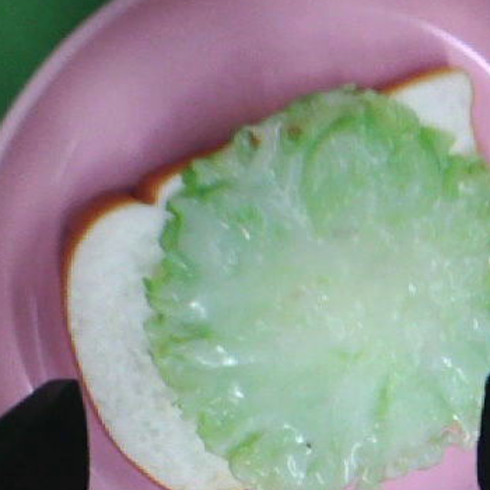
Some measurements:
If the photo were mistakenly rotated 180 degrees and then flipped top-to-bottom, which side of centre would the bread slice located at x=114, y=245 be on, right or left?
right

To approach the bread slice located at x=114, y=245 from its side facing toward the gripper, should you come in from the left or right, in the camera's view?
right

